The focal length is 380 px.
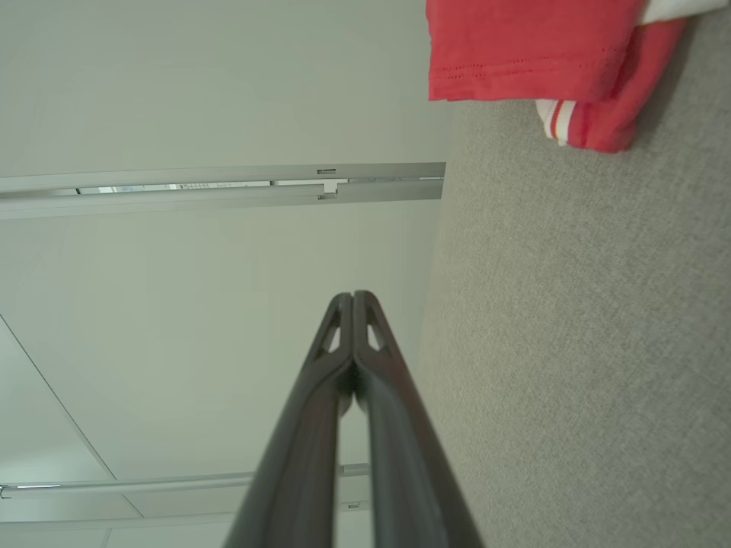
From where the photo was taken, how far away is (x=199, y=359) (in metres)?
0.874

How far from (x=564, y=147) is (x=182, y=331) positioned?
82.8 centimetres

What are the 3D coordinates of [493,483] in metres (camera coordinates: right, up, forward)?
(0.097, -0.160, 0.292)

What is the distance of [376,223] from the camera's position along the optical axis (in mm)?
757

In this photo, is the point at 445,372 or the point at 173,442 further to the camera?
the point at 173,442

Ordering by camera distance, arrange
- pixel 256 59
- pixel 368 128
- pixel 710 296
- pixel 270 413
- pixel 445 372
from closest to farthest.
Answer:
pixel 710 296 → pixel 445 372 → pixel 256 59 → pixel 368 128 → pixel 270 413

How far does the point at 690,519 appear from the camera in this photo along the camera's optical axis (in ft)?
0.464

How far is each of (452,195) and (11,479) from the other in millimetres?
1588

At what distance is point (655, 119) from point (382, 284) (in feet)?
2.310

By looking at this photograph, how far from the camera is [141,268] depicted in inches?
28.41

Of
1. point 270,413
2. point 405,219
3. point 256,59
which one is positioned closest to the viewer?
point 256,59

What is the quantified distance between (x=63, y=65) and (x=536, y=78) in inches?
27.68

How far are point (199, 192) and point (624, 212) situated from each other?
2.126ft

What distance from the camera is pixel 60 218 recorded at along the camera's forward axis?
650mm

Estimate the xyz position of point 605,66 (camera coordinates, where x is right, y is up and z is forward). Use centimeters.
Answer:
(8.4, 7.3, 13.5)

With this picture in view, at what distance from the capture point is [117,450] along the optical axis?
1.037 meters

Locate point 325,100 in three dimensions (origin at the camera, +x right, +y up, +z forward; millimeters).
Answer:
(-67, 289, 627)

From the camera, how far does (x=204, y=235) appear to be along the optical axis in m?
0.701

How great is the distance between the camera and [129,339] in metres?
0.817

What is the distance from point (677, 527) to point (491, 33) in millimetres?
220

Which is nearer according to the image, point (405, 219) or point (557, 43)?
point (557, 43)

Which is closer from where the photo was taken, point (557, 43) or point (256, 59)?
point (557, 43)

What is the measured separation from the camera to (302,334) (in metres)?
0.867
